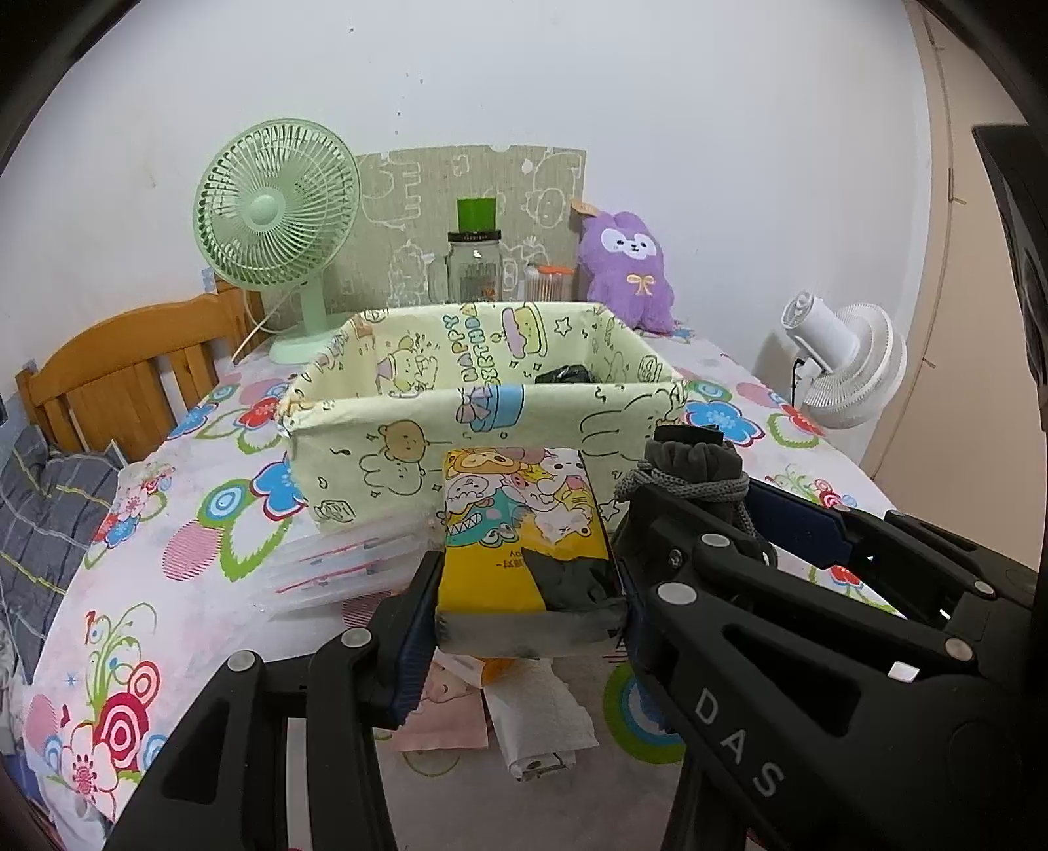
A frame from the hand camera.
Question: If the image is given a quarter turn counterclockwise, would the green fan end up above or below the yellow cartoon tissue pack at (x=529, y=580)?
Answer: Below

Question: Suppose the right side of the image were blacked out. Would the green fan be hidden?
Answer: No

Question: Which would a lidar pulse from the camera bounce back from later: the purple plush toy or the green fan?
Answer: The purple plush toy

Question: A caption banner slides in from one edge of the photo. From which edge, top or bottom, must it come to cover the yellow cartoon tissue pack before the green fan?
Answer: Bottom

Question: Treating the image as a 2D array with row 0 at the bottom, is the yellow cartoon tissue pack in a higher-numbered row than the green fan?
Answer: No

